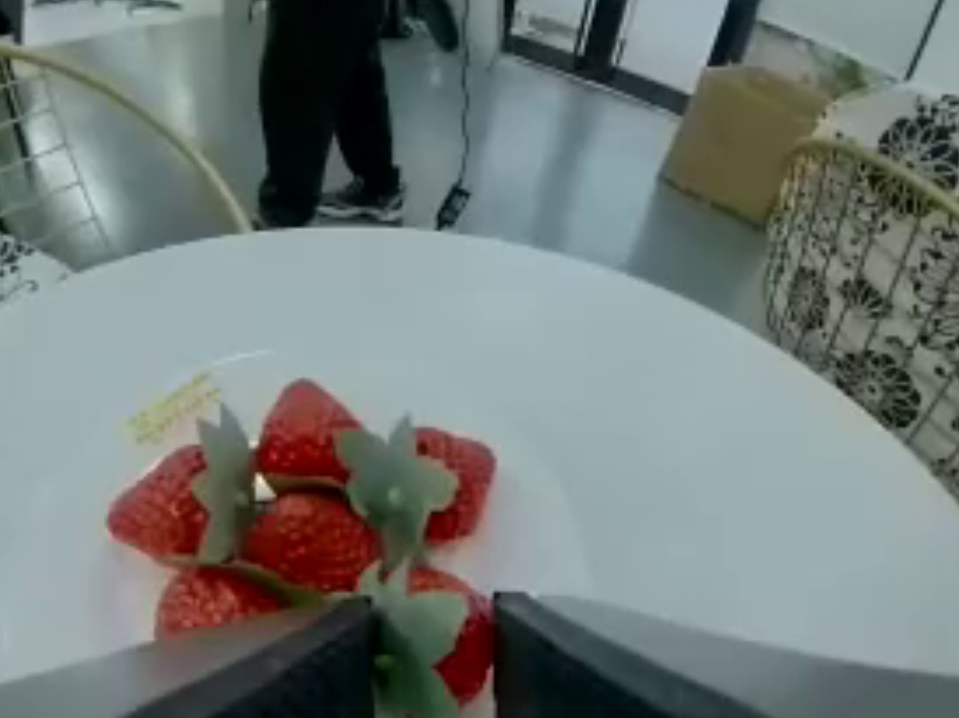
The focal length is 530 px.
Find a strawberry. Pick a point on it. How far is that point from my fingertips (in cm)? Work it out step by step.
Where the fingertips would meet: at (462, 584), depth: about 11.0 cm
Strawberry: at (313, 544), depth: about 11.0 cm
Forward = object depth - fingertip depth = 11.0 - 11.0 = 0.0 cm
Right of the fingertips: about -3.2 cm
Down from the fingertips: about -0.9 cm
Total distance = sqrt(forward^2 + right^2 + down^2) = sqrt(0.0^2 + (-3.2)^2 + (-0.9)^2) = 3.3 cm
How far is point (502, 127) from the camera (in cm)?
242.0
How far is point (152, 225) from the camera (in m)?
1.588
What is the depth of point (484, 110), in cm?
257.1
